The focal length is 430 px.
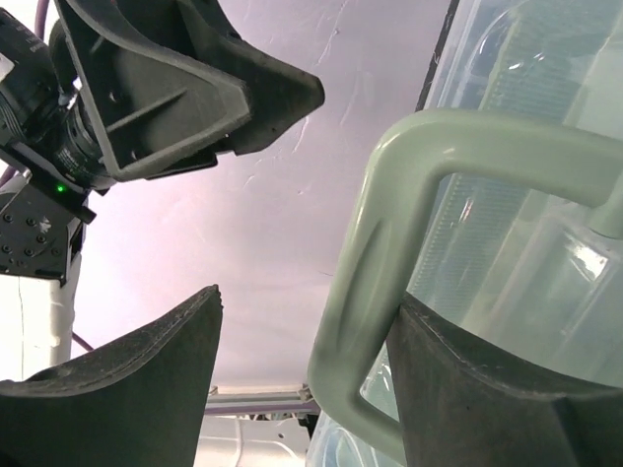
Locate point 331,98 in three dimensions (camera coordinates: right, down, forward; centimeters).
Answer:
(2.8, -18.9, 59.7)

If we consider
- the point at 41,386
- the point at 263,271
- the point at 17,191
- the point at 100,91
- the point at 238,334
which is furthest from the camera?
the point at 238,334

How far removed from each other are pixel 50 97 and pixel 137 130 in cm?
11.0

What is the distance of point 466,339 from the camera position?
0.307 feet

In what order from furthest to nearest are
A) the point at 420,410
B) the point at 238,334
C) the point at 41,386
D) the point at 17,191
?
the point at 238,334, the point at 17,191, the point at 420,410, the point at 41,386

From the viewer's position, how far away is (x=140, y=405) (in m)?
0.076

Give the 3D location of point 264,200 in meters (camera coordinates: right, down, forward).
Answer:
(-0.073, -0.051, 0.664)

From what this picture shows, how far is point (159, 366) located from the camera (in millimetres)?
85

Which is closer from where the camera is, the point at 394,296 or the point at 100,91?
the point at 394,296

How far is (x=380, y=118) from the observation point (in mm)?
622

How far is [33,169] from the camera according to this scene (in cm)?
27.4

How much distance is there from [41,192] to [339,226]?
1.625ft

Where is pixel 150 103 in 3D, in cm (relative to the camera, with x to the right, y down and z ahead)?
(-7.4, -6.0, 19.6)

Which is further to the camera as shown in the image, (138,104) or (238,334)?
(238,334)

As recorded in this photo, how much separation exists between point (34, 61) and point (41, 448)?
10.97 inches

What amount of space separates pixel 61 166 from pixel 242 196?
1.231 feet

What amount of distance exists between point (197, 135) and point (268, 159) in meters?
0.450

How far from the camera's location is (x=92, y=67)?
0.197 m

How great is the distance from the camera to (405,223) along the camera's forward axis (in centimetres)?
11.3

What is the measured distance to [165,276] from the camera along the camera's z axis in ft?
2.331

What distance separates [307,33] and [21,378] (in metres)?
0.485

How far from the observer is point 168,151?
19.2cm

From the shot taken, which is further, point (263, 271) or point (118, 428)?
point (263, 271)
